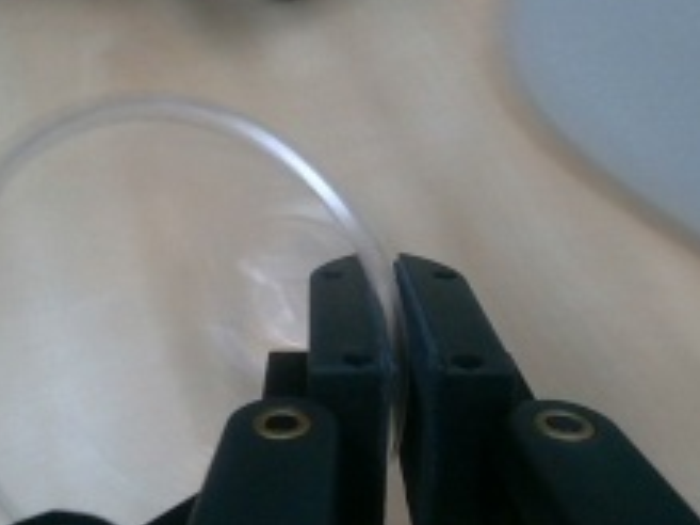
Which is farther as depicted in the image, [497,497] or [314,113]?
[314,113]

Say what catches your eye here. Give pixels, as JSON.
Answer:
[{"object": "clear plastic cup", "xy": [129, 318]}]

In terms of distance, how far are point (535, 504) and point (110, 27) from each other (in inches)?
9.13

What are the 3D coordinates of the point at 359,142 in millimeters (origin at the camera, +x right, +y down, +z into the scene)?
(3, -38, 224)

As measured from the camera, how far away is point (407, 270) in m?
0.110

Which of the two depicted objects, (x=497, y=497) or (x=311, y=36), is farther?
(x=311, y=36)

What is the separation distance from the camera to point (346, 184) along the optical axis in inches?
8.54

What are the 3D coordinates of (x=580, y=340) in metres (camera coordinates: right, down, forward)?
(0.063, 0.022, 0.195)

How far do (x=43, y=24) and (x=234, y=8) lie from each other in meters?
0.069

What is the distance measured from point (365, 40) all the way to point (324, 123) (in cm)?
3.9

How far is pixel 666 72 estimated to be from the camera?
0.167 metres

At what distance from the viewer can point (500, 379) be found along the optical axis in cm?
7.7

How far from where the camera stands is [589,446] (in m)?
0.068

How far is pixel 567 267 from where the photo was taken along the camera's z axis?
206mm

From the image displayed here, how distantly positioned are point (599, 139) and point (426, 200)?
0.168 ft

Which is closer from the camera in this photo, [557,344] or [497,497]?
[497,497]

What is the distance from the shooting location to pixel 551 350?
0.635ft

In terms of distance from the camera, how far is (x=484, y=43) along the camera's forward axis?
245 millimetres
